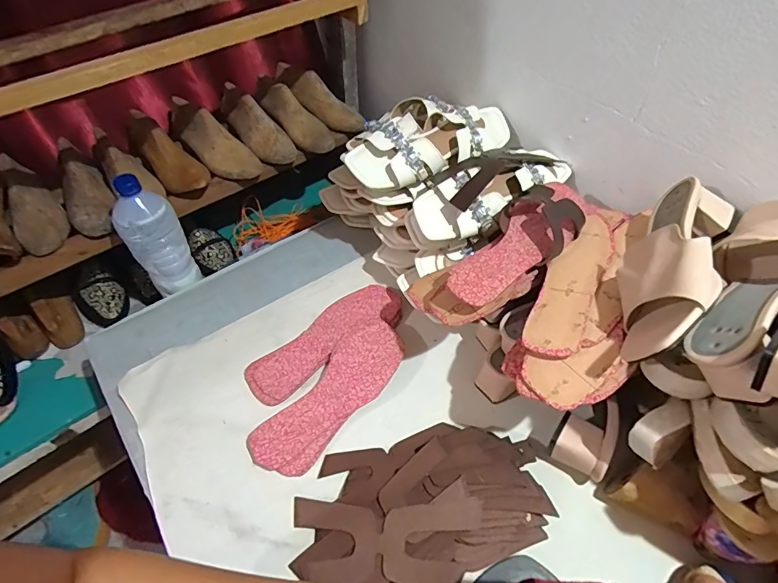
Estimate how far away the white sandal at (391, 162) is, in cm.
64.5
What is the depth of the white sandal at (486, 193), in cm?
61.3
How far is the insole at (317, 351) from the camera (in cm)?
64.8
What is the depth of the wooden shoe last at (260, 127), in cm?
84.9
